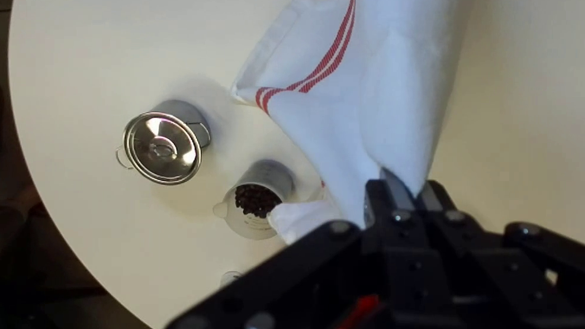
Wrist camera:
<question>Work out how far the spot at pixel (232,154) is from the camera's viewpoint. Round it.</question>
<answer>62 cm</answer>
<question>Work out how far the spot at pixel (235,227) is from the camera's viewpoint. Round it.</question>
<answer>58 cm</answer>
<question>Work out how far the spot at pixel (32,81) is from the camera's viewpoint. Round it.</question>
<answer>62 cm</answer>
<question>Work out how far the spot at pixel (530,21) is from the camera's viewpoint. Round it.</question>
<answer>48 cm</answer>
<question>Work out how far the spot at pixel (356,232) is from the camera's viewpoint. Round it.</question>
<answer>12 cm</answer>
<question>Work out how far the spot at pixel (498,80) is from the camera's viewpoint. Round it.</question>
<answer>51 cm</answer>
